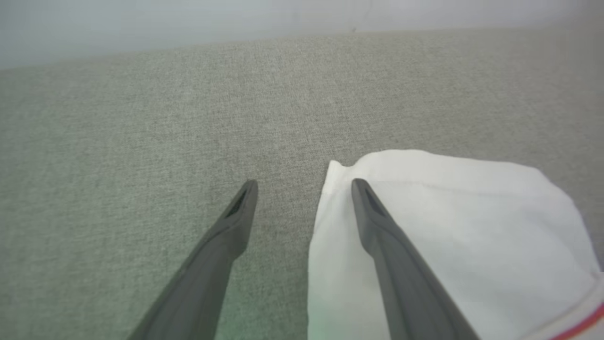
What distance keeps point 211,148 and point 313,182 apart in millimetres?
57

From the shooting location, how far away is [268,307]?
91 mm

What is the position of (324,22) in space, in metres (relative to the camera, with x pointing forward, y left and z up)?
(0.320, -0.033, 0.223)

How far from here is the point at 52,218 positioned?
0.098 metres

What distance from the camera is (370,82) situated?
15.9cm

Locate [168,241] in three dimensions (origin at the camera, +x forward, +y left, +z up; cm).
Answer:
(9.8, 5.8, -2.7)

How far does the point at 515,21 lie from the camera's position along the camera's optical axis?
37.5cm

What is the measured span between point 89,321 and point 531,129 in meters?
0.268

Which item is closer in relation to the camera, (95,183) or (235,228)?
(235,228)

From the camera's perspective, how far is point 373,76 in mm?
162

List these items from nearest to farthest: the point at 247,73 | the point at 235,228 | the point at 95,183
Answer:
the point at 235,228 < the point at 95,183 < the point at 247,73

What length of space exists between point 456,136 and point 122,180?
7.44 inches

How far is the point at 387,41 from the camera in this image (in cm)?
18.9

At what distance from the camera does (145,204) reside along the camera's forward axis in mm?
105

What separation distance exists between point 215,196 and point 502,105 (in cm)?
20.5

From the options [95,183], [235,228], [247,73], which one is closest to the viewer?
[235,228]

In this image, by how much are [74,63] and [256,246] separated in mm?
183

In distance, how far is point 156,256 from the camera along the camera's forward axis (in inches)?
3.75

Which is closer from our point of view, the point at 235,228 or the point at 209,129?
the point at 235,228

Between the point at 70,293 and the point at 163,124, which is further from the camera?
the point at 163,124

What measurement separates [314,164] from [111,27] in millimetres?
321

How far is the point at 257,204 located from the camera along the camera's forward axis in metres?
0.110

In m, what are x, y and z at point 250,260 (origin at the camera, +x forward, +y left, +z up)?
(0.098, 0.022, -0.035)
